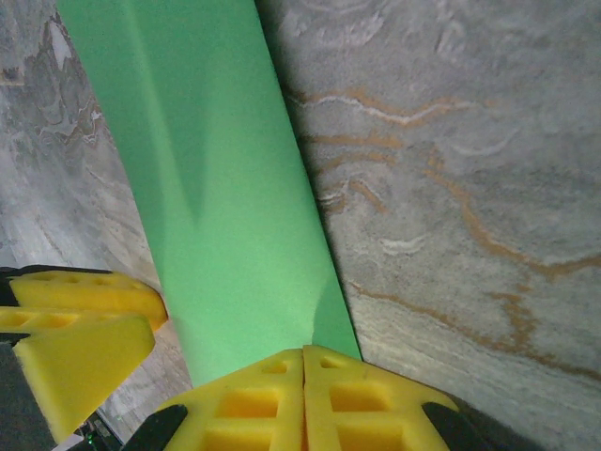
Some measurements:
To line the gripper up with the green sheet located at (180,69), it needs to move 3cm to the left.
From the hand camera's perspective, the green sheet is offset from the gripper centerline by 7cm up.
Depth-wise, along the approach, the green sheet lies in front of the fingers by 3cm.
